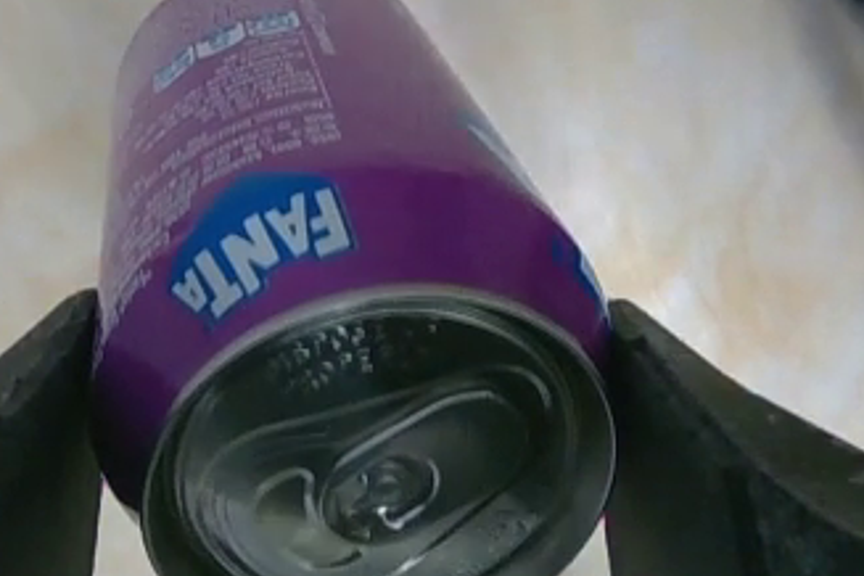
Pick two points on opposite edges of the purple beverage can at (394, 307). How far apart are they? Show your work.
True span ≈ 5.8 cm
Opposite edges: (101, 307), (603, 307)
Span in the image = 603 - 101 = 502 px
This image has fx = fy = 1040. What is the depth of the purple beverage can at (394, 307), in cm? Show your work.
Distance = focal length × true span / span in the image = 1040 × 5.8 / 502 = 12.0 cm
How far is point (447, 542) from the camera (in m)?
0.121
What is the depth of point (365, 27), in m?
0.154
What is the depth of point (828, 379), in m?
0.363
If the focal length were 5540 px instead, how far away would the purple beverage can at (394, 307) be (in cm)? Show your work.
Distance = focal length × true span / span in the image = 5540 × 5.8 / 502 = 64.0 cm
